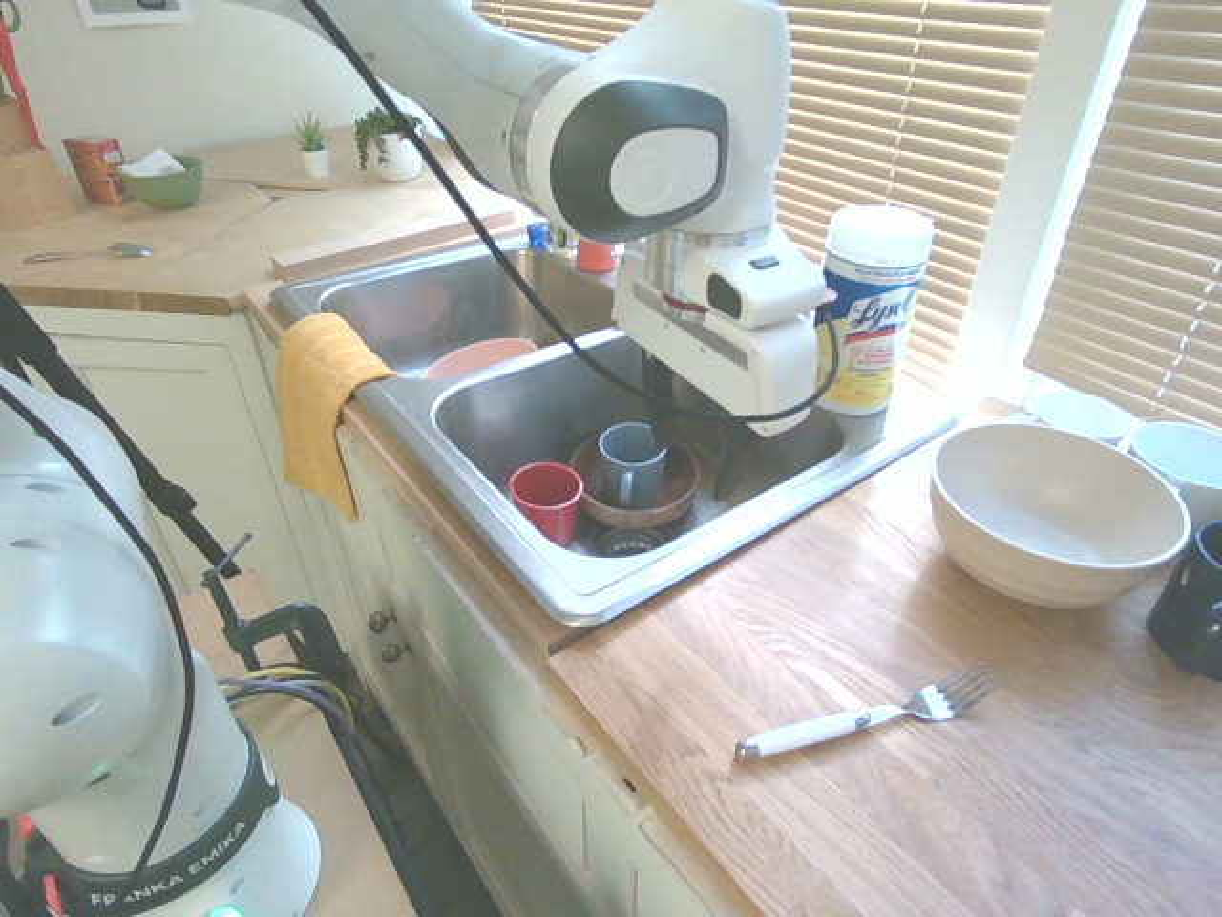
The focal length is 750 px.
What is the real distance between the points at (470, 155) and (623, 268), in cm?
16.2
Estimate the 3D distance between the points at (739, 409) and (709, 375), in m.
0.035
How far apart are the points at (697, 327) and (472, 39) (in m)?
0.229
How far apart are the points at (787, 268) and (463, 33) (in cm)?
23.4
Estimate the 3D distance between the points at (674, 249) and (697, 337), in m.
0.074
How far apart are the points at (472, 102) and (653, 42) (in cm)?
11.7
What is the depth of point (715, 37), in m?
0.400
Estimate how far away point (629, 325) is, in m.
0.617
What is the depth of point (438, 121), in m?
0.464
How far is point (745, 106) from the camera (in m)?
0.424
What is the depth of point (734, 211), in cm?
46.2
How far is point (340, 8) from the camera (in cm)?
37.8
